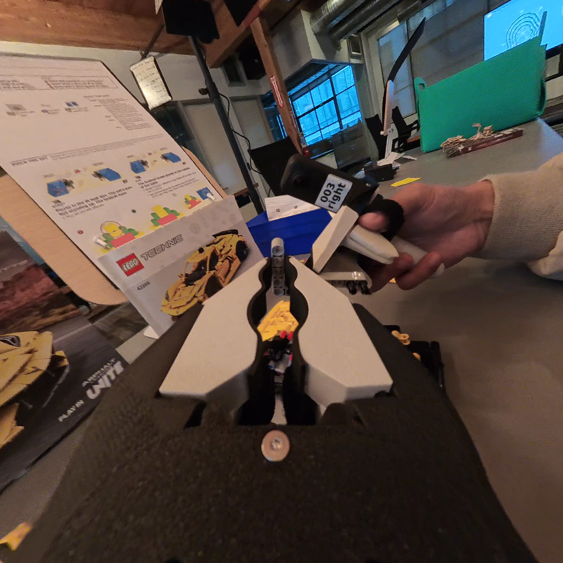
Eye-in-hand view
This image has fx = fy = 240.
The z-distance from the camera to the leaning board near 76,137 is 405 millimeters.
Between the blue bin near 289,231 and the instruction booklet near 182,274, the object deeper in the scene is the blue bin.
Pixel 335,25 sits 4488 millimeters from the camera.
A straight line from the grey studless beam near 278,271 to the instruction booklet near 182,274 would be 298 millimeters long.
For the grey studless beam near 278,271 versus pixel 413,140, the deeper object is pixel 413,140.
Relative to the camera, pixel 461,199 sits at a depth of 217 millimeters.
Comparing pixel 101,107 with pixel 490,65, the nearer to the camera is pixel 101,107.
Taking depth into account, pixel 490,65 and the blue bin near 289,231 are 1093 millimeters apart.
